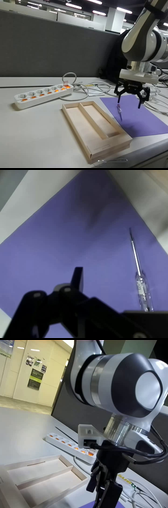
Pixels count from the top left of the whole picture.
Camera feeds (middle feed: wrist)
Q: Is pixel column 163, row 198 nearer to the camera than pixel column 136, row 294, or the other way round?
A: Pixel column 163, row 198
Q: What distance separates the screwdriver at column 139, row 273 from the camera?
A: 23.6 cm
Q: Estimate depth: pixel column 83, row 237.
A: 23.4 cm
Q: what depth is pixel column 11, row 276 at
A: 26.9 cm
